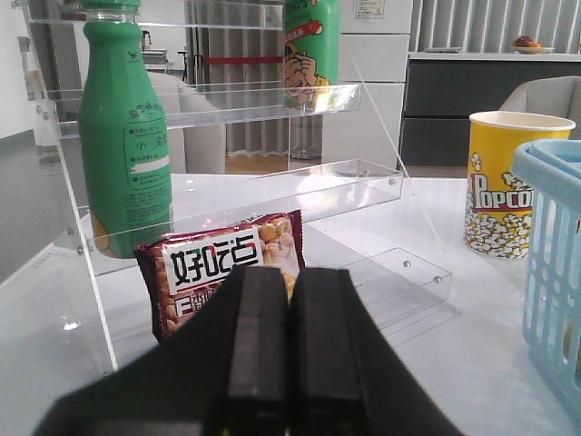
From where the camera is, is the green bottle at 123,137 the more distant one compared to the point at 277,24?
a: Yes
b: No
b: No
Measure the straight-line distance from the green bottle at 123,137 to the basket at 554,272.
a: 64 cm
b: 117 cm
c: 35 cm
c: 35 cm
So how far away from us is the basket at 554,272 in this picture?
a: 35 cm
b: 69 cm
a: 35 cm
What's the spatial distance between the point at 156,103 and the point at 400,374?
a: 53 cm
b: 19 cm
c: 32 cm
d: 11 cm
c: 32 cm
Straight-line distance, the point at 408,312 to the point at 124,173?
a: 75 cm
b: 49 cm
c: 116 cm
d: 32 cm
d: 32 cm
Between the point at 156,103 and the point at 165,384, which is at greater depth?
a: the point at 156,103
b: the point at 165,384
a: the point at 156,103
